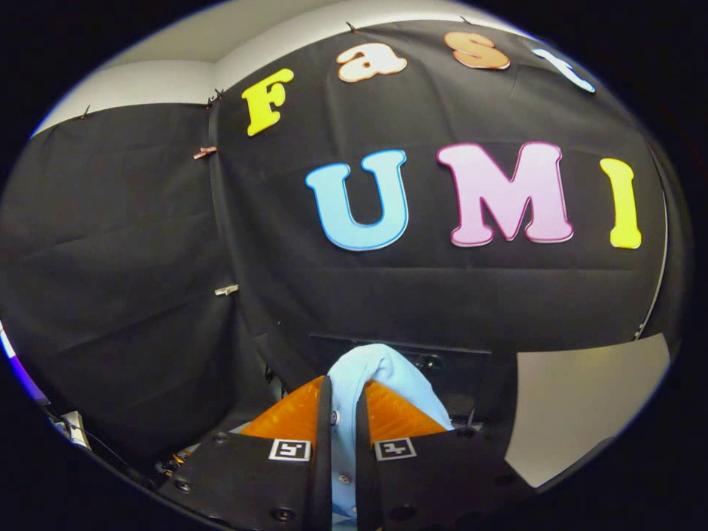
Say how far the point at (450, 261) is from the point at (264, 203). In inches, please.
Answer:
27
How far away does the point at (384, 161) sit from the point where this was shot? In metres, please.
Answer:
0.63
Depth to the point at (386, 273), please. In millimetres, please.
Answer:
725
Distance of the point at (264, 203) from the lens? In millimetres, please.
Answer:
846
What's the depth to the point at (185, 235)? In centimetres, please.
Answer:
80
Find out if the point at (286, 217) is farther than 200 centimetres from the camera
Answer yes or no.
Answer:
No.
